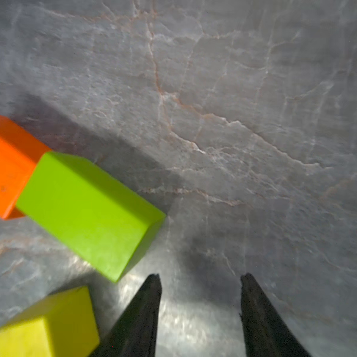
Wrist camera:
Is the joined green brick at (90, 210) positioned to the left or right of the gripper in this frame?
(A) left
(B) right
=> A
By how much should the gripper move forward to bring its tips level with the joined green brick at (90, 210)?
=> 8 mm.
